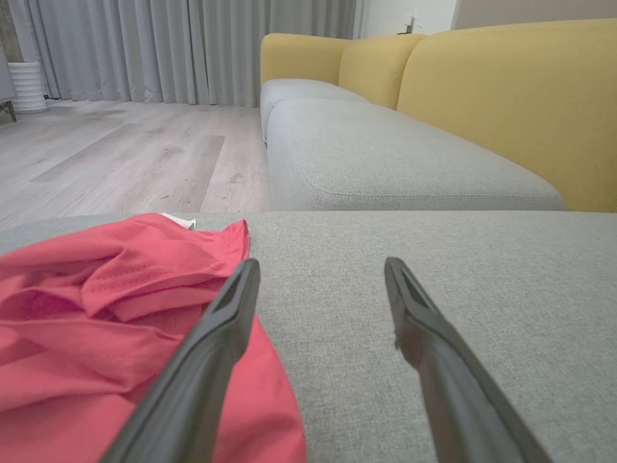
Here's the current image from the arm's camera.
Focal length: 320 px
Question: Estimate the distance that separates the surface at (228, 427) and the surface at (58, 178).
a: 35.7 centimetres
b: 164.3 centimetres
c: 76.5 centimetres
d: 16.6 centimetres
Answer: b: 164.3 centimetres

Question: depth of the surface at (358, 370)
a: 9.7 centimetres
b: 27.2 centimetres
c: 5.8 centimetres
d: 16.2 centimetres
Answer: d: 16.2 centimetres

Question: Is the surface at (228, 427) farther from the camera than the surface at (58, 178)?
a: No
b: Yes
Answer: a: No

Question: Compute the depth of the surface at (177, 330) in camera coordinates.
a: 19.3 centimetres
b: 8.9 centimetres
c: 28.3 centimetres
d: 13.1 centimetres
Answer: d: 13.1 centimetres

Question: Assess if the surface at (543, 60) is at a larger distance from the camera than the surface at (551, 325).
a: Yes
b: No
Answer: a: Yes

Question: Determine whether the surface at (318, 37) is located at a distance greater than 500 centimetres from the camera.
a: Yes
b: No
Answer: b: No

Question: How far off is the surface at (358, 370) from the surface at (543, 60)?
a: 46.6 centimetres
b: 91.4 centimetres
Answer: b: 91.4 centimetres

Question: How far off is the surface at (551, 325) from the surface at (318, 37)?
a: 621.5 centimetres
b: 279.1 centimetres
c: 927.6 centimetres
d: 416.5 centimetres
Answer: b: 279.1 centimetres

